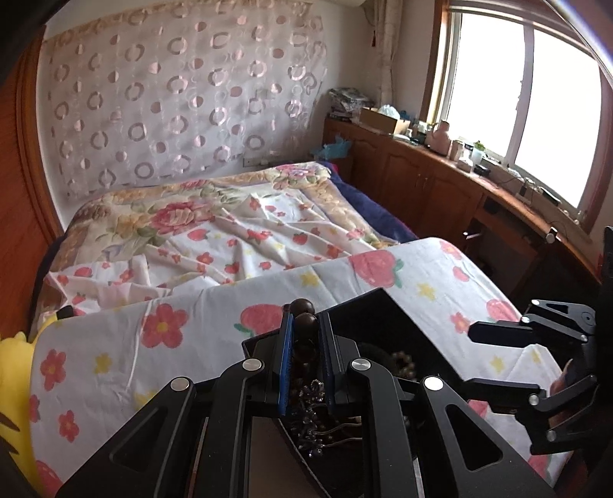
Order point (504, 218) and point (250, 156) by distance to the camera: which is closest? point (504, 218)
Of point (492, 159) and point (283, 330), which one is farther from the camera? point (492, 159)
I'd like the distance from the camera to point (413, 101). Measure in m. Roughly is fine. 1.45
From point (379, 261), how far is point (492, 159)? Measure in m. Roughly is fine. 1.58
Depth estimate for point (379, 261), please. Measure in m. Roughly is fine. 0.31
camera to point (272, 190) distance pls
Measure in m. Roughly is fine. 1.04
